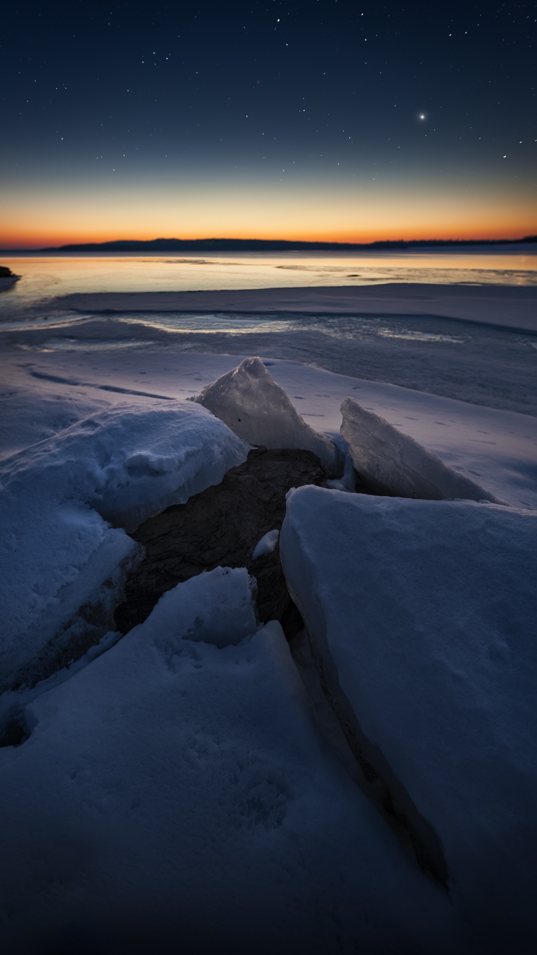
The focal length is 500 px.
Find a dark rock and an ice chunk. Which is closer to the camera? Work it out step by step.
Dark rock: at (223, 537), depth ≈ 197.1 cm
Ice chunk: at (400, 459), depth ≈ 217.3 cm
Compare the depths: 197.1 < 217.3
Answer: dark rock
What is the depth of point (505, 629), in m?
1.35
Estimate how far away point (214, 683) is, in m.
1.50
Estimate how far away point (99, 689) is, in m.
1.49
